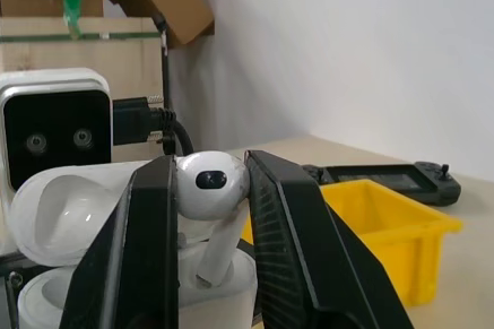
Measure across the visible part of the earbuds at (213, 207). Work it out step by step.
Actual span ≈ 3.0 cm
Edge pixels: (213, 152), (213, 286)
Span in pixels = 286 − 152 = 134 px
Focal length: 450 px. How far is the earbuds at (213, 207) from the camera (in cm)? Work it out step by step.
Depth = focal length × actual span ÷ span in pixels = 450 × 3.0 ÷ 134 = 10.1 cm
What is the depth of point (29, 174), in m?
0.173
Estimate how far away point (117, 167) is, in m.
0.133
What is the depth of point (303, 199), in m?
0.074
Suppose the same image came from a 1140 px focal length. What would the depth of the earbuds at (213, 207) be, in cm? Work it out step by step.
Depth = focal length × actual span ÷ span in pixels = 1140 × 3.0 ÷ 134 = 25.5 cm
